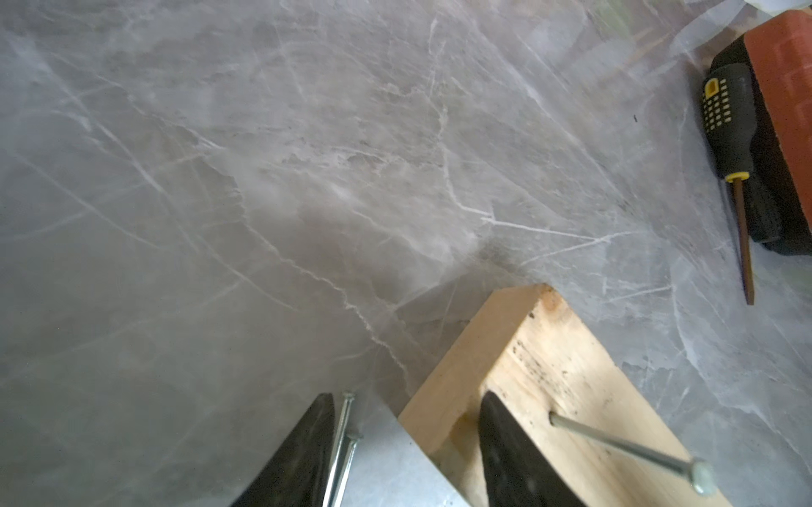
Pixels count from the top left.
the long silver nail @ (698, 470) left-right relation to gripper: right
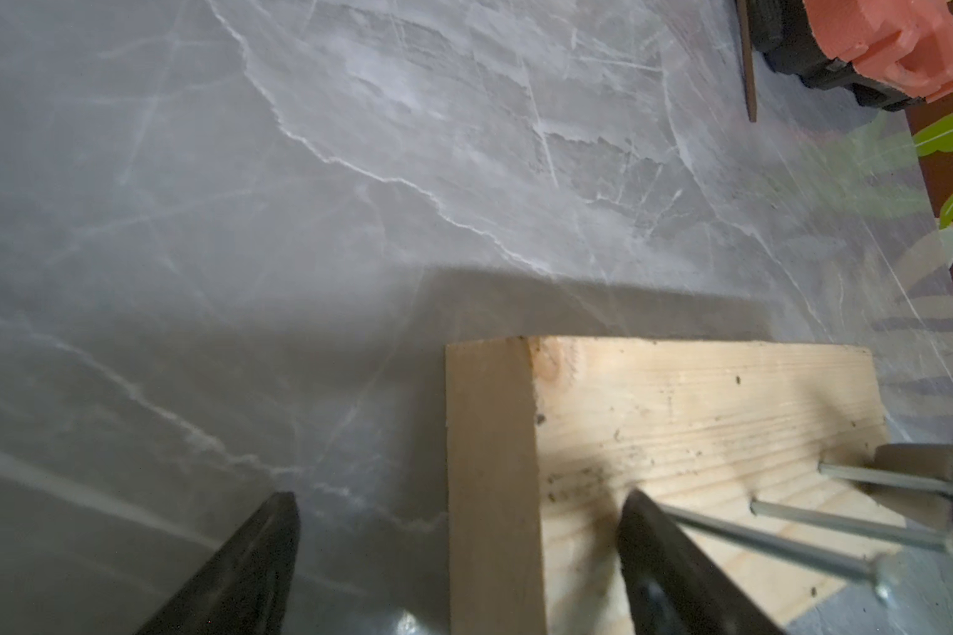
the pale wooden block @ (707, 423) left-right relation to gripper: right
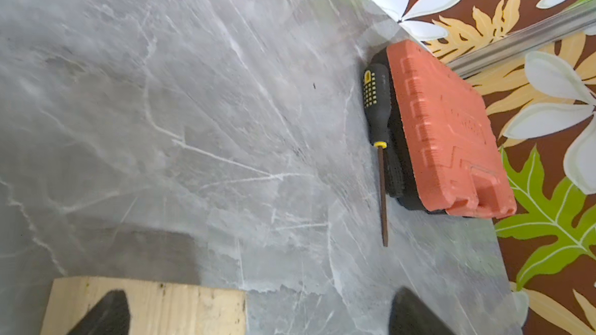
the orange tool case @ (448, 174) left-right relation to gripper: right
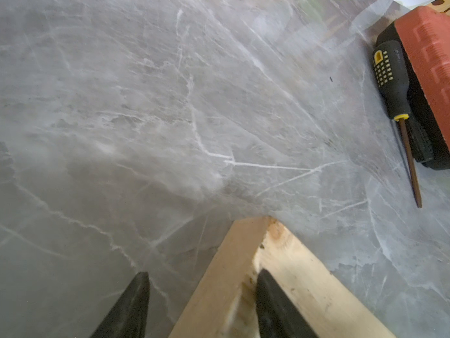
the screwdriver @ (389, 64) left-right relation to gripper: right
